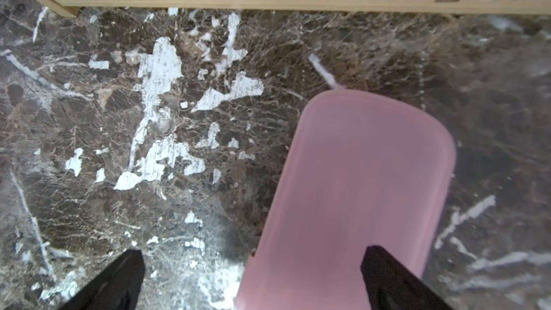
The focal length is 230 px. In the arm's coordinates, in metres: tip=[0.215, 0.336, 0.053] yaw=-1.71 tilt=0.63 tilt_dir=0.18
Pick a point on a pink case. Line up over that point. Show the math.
Pink case: at (367, 175)
Spot straight below the gripper: (265, 234)
Offset right in the image ~ 0.057 m
Offset up in the image ~ 0.033 m
Image right, in the arm's axes = (cos(yaw), sin(yaw)) = (cos(-1.71), sin(-1.71)) = (-0.139, -0.990)
Image up, in the arm's axes = (-sin(yaw), cos(yaw)) = (0.990, -0.139)
Move = offset right * image right + offset up * image up = 0.057 * (-0.139, -0.990) + 0.033 * (0.990, -0.139) = (0.025, -0.061) m
New position = tip + move = (0.215, 0.336) + (0.025, -0.061) = (0.240, 0.275) m
Length of the move = sqrt(0.025**2 + (-0.061)**2) = 0.066 m
Lined up before moving (within 0.02 m)? 0.066 >= 0.02, so no
